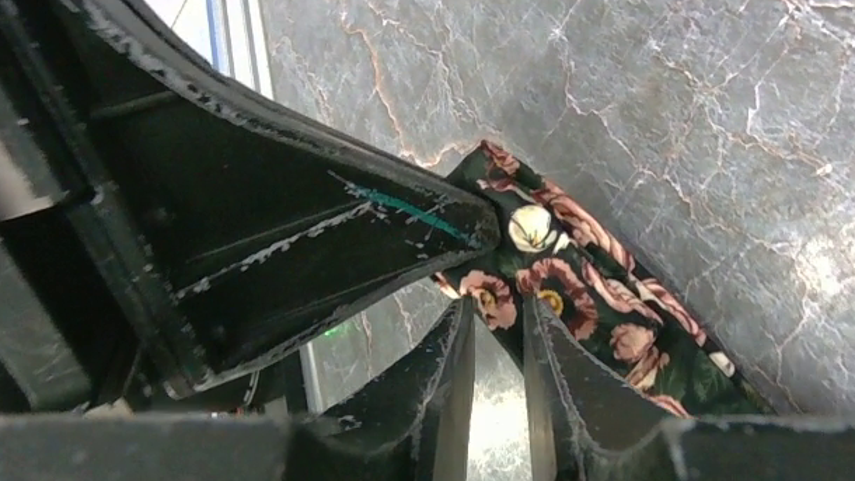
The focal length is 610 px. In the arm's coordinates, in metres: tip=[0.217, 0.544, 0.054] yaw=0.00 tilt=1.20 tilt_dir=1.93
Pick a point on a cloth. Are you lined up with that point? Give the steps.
Cloth: at (558, 261)
Where the gripper would land if lowered straight down: (596, 316)
Gap right in the image: about 0.007 m (measured in the arm's xy plane; from this camera angle, the point appears left of the landing spot)
Gap up in the image: about 0.013 m
Image right, in the arm's axes = (cos(yaw), sin(yaw)) = (cos(0.00), sin(0.00)) = (1.000, 0.000)
Image up, in the arm's axes = (-sin(yaw), cos(yaw)) = (0.000, 1.000)
Move = gap right * image right + gap up * image up = 0.007 * (1.000, 0.000) + 0.013 * (0.000, 1.000) = (0.007, 0.013) m
New position = tip + move = (0.217, 0.544) + (0.007, 0.013) = (0.224, 0.557) m
Distance to move = sqrt(0.007^2 + 0.013^2) = 0.015 m
Lined up (within 0.02 m)? 0.015 < 0.02, so yes
